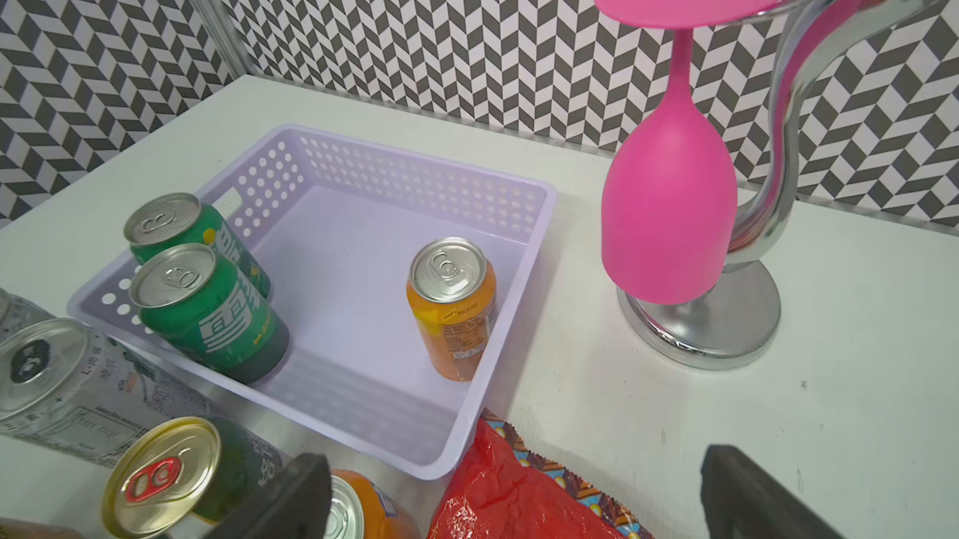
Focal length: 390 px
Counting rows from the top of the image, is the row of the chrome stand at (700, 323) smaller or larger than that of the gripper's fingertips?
smaller
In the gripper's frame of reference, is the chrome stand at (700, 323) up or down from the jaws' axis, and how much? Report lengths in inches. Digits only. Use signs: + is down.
5.0
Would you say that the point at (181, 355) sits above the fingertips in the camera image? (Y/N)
Y
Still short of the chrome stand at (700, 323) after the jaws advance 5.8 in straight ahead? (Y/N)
Y
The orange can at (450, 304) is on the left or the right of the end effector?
left
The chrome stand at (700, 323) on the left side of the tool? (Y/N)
N
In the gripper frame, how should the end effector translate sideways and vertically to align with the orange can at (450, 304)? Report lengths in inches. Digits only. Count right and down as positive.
(-1.1, 2.7)
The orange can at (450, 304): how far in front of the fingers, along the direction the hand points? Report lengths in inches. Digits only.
6.1
